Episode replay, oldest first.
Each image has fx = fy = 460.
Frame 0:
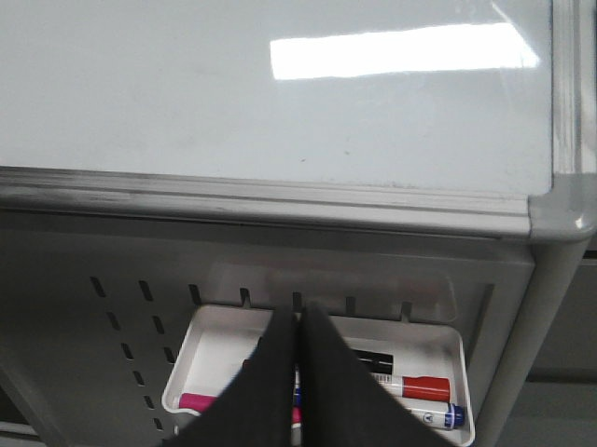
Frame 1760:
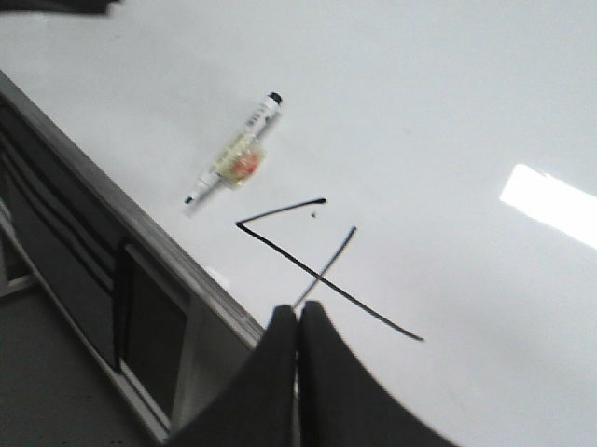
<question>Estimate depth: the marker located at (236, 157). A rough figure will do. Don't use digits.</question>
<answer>four hundred five millimetres</answer>
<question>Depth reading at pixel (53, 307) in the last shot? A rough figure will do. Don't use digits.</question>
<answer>one thousand three hundred fifty-five millimetres</answer>
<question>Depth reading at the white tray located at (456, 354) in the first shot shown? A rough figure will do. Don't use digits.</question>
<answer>three hundred twenty-six millimetres</answer>
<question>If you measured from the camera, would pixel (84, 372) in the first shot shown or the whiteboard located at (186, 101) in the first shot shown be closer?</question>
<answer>the whiteboard located at (186, 101) in the first shot shown</answer>
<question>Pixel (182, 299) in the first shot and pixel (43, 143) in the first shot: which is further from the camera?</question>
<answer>pixel (182, 299) in the first shot</answer>
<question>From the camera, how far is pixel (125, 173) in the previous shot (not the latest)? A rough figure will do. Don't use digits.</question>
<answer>two hundred forty-two millimetres</answer>
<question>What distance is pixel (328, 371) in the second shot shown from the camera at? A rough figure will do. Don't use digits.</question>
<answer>eighty-one millimetres</answer>
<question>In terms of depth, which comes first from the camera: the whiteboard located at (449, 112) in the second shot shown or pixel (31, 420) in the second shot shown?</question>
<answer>the whiteboard located at (449, 112) in the second shot shown</answer>
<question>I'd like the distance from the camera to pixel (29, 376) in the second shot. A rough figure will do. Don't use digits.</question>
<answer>one thousand one hundred eighty-six millimetres</answer>
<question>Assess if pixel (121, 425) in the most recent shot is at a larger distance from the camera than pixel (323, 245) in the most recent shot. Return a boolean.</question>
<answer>true</answer>
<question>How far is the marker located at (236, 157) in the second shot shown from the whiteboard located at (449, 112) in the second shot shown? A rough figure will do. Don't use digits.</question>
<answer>one hundred eighty-six millimetres</answer>
